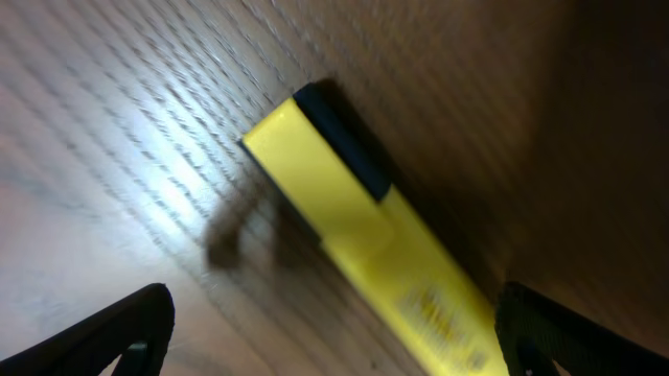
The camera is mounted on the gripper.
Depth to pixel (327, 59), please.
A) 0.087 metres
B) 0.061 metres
A)
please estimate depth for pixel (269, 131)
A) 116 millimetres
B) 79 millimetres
B)
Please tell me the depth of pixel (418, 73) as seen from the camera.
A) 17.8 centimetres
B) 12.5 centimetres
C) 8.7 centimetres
C)
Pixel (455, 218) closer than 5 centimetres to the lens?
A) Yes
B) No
B)
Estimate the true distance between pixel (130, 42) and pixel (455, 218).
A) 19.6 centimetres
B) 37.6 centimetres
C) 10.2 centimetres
C)
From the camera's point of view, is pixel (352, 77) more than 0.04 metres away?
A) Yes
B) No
A)
